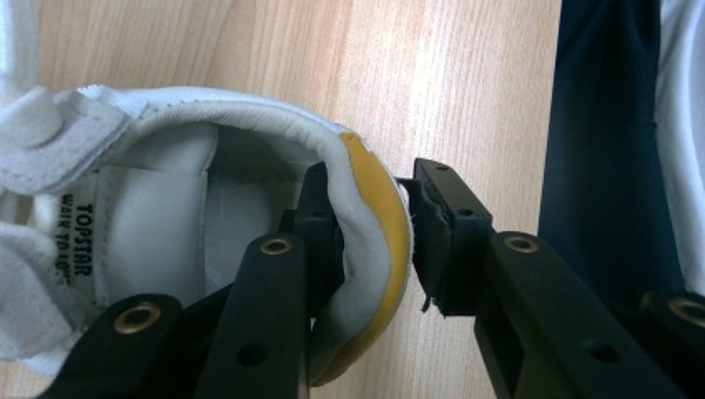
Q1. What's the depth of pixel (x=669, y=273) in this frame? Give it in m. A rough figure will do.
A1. Approximately 0.21 metres.

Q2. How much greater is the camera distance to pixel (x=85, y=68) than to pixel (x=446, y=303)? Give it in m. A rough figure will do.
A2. About 0.04 metres.

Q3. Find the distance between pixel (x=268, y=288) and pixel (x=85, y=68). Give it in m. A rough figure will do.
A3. I'd say 0.12 metres.

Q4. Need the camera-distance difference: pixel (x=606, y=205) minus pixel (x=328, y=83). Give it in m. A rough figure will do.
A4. 0.09 metres.

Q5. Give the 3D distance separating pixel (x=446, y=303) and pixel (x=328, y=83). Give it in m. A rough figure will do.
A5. Best guess: 0.09 metres.

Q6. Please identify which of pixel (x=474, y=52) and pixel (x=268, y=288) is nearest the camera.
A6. Pixel (x=268, y=288) is closer.

